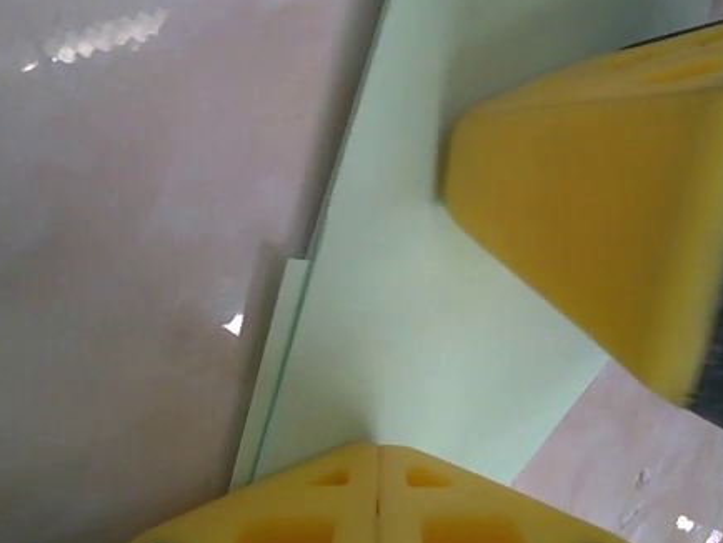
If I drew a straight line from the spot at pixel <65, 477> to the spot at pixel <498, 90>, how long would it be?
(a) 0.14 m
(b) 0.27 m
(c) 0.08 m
(c) 0.08 m
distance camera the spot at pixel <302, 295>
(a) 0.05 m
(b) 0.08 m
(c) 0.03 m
(b) 0.08 m
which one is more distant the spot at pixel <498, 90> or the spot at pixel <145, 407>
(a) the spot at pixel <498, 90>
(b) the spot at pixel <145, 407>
(a) the spot at pixel <498, 90>
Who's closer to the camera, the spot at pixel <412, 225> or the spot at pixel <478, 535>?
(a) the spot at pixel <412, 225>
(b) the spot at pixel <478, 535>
(b) the spot at pixel <478, 535>
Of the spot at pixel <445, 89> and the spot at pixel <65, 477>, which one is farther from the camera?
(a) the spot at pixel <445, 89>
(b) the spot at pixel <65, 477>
(a) the spot at pixel <445, 89>
